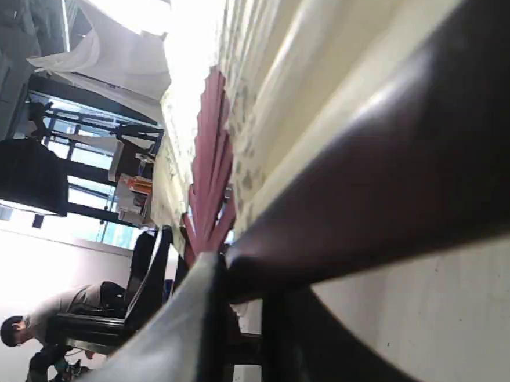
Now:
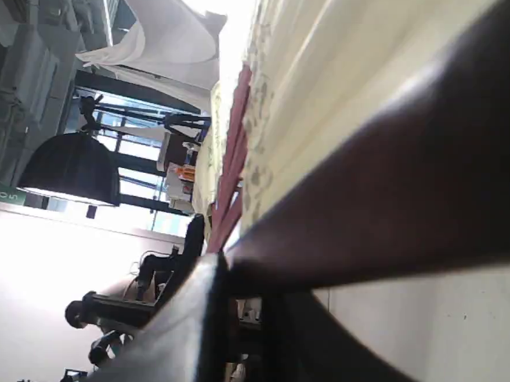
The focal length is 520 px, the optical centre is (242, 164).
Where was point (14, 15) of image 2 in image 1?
out of view
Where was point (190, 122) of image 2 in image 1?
[143, 134]
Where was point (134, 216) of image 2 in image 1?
[83, 226]
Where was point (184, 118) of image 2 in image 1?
[138, 129]
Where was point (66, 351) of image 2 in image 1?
[2, 367]
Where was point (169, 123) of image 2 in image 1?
[121, 133]
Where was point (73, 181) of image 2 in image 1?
[20, 188]
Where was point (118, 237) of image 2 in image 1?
[63, 248]
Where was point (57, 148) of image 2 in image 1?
[4, 153]
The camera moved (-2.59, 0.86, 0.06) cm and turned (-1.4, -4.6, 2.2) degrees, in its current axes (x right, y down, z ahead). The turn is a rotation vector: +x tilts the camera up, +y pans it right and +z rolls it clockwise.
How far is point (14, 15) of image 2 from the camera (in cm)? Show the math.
Match in image 1: out of view, so can't triangulate
Depth ≈ 483.9 cm
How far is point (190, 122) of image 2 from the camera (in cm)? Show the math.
Match in image 1: (143, 134)
Lens distortion: small
Corrected for the turn = (143, 134) rotated by (1.4, 4.6, -2.2) degrees = (184, 125)
Parallax in x = 184 − 190 = -6 px, too small to triangulate
Depth ≈ 285.9 cm
